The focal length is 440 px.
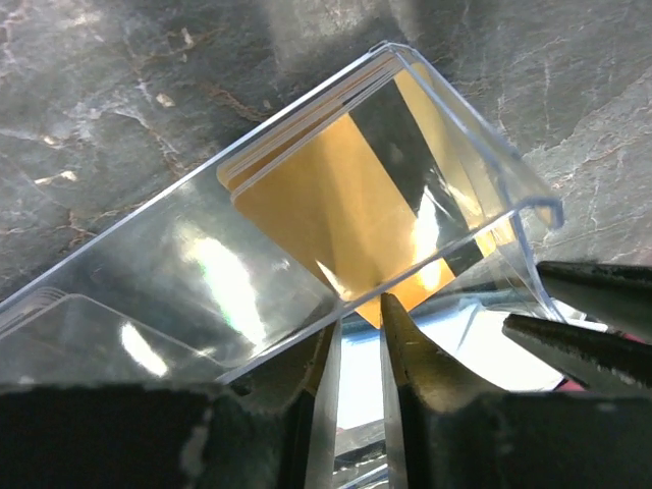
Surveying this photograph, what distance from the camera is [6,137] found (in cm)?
10.4

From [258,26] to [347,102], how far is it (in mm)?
27

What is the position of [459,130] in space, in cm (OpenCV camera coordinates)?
(3.7, -3.1, 11.8)

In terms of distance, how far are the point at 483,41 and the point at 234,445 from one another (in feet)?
0.37

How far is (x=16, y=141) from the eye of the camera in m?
0.10

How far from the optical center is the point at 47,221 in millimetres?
122

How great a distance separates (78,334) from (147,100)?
8.5cm

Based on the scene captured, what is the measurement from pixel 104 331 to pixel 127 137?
0.07 m

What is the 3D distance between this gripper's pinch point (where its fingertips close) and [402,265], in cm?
2.0

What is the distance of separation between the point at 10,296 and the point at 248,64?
10.0cm

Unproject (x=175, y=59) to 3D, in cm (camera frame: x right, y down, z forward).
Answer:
(-3.2, -4.0, 9.9)

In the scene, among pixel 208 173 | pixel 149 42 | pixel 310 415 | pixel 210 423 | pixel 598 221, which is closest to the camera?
pixel 210 423

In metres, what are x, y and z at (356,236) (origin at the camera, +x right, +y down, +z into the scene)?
(0.009, -0.002, 0.134)

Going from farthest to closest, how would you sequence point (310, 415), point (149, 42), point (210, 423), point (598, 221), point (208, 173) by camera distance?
point (598, 221), point (208, 173), point (149, 42), point (310, 415), point (210, 423)

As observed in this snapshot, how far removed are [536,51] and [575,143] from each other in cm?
4.6

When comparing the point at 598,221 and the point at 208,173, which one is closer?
the point at 208,173

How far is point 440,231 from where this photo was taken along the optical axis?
5.31 inches

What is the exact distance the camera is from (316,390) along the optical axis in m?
0.07

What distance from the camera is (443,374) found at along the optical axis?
7.9cm

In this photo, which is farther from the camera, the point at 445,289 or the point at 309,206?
the point at 445,289

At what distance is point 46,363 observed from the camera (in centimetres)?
15.3

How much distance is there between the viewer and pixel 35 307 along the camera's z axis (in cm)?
14.1

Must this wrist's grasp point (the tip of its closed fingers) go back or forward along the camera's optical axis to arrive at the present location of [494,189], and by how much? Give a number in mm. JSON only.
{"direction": "back", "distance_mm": 20}

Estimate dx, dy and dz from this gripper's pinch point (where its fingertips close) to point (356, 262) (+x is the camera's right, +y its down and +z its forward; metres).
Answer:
(-0.002, -0.013, -0.010)

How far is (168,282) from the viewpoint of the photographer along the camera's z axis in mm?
142

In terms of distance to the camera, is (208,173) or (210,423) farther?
(208,173)

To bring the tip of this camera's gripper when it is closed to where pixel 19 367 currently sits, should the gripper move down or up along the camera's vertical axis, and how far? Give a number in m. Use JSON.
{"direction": "down", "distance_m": 0.021}
